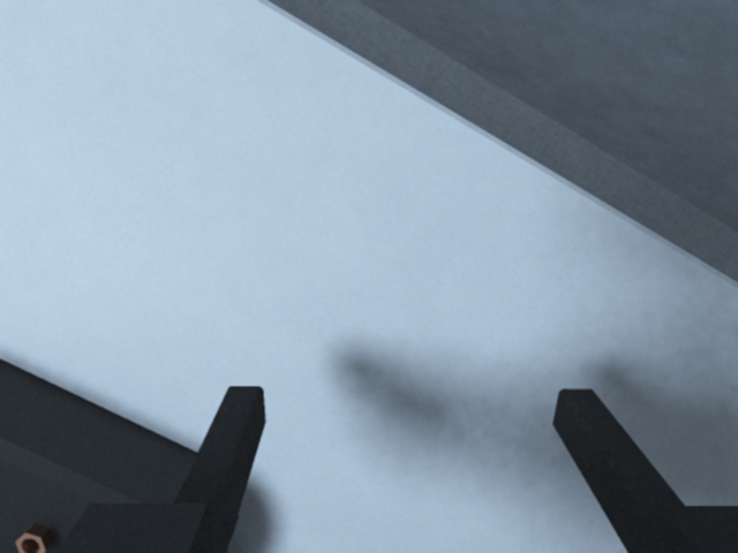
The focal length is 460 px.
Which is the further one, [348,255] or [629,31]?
[629,31]

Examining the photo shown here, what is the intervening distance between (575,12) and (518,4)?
0.09m

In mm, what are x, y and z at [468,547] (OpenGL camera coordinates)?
(37, -100, -169)

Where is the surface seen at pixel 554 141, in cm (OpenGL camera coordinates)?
(41.6, 30.4, -102.9)

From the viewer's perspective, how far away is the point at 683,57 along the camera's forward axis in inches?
22.41

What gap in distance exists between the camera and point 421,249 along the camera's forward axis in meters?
0.15

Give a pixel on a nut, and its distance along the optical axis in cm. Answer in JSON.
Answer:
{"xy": [38, 536], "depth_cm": 16.3}

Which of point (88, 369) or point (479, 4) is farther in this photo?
point (479, 4)

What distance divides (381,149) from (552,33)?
0.68m

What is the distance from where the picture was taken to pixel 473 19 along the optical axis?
776 mm

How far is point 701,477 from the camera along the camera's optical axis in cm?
16.2

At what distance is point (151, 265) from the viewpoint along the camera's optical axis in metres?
0.15

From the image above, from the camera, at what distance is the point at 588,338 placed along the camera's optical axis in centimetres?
15.4

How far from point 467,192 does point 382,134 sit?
3.3 cm

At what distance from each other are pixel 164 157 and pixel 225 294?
48mm

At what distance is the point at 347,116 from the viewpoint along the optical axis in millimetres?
143

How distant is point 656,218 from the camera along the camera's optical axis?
3.460 feet

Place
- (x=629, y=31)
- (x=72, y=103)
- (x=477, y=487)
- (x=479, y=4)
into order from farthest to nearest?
(x=479, y=4)
(x=629, y=31)
(x=477, y=487)
(x=72, y=103)
